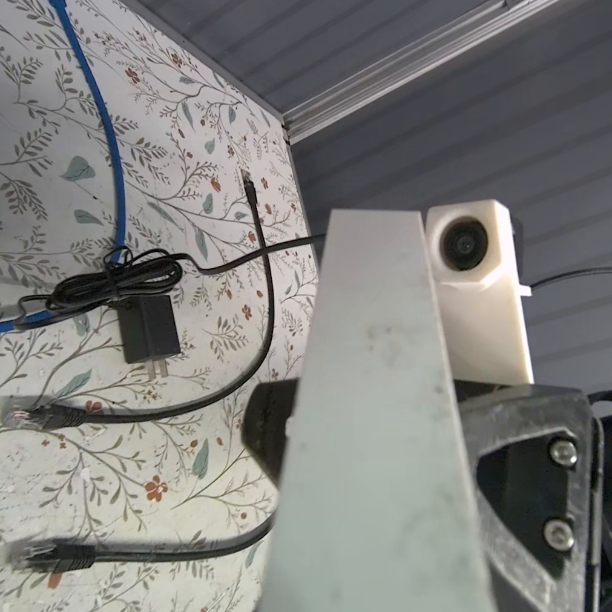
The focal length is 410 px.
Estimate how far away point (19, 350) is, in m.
0.261
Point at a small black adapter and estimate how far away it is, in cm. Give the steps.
Pixel: (151, 341)
Endpoints: (141, 296), (154, 360)
Apparent span = √((154 - 141)² + (360 - 296)²) = 65 px
Real span ≈ 4.9 cm
Depth = focal length × real span / apparent span = 410 × 4.9 / 65 = 30.9 cm
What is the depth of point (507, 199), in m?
0.653
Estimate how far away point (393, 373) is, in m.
0.061
